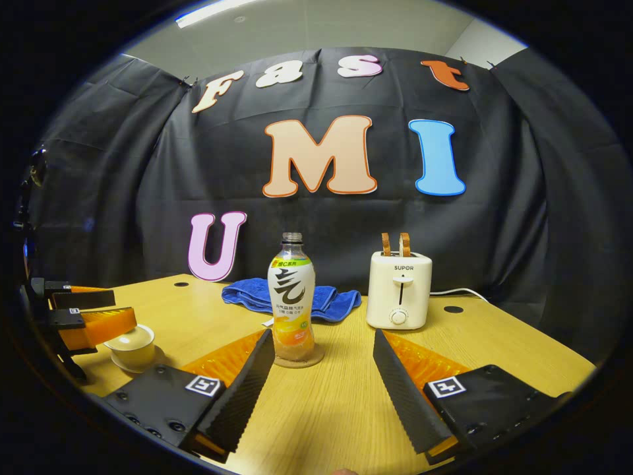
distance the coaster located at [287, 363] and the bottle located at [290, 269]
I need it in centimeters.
roughly 17.5 cm
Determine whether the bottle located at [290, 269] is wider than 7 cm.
no
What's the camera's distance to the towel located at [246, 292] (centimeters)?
roughly 52.9 cm
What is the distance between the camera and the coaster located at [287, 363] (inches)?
roughly 10.7 in
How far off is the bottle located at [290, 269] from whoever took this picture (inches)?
roughly 10.1 in
